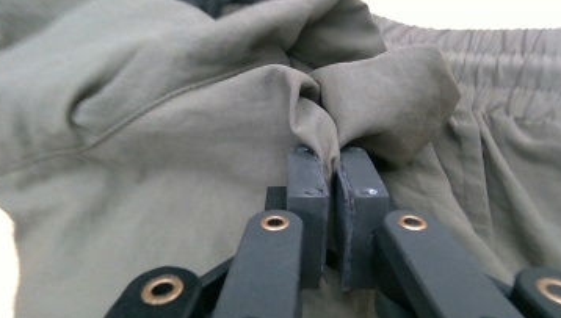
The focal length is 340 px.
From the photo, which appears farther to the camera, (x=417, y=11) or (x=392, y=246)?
(x=417, y=11)

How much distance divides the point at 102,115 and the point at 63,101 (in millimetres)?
16

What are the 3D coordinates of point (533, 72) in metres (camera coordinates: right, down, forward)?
(0.106, -0.036, 0.136)

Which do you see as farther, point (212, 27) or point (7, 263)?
point (7, 263)

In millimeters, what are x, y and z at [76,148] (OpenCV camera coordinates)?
(-75, -4, 128)

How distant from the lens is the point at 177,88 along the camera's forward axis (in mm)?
115

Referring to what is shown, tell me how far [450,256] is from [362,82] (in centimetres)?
6.1

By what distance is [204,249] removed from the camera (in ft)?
0.342

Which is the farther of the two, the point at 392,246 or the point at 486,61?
the point at 486,61

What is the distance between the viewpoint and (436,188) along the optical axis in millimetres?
117

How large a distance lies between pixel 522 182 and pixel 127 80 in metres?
0.142

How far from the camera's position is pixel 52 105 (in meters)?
0.121

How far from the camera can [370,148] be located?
10.9 cm

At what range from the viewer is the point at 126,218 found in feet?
0.400

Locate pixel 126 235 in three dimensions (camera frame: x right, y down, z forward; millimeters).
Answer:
(-52, 26, 117)

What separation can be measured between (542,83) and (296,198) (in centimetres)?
12.4

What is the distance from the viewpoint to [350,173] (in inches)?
3.34

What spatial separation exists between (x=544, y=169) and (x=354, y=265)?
8.7 cm

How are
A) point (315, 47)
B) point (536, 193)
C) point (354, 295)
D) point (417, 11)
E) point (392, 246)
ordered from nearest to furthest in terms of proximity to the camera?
point (392, 246) < point (354, 295) < point (536, 193) < point (315, 47) < point (417, 11)

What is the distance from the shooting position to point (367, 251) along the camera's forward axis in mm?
79

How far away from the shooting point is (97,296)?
0.351 ft

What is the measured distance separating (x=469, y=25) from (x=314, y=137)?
0.146 metres

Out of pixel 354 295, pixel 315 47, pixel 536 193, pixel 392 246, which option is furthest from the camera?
pixel 315 47
